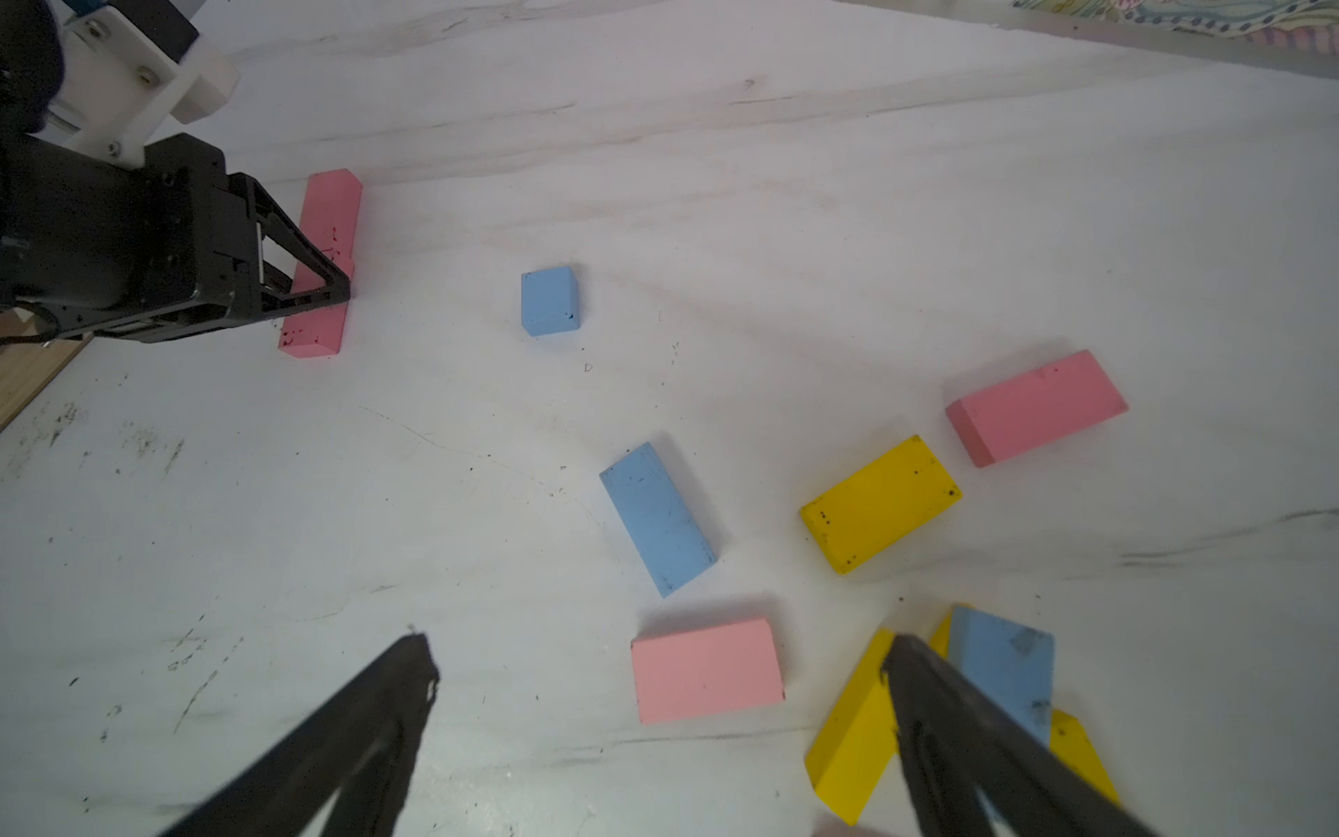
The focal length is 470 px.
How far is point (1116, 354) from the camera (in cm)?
22.1
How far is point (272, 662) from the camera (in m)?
0.236
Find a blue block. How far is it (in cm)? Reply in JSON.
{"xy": [1003, 668], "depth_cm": 16.6}
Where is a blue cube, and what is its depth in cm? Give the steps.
Position in the image: (548, 301)
Endpoints: (546, 269), (554, 334)
Size in the image = √((554 − 546)² + (334 − 269)²) = 65 px
True size ≈ 3.4 cm
Depth = focal length × true size ÷ size in the image = 470 × 3.4 ÷ 65 = 24.6 cm
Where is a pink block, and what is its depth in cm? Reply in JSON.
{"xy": [708, 670], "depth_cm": 19.4}
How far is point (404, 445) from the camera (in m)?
0.261
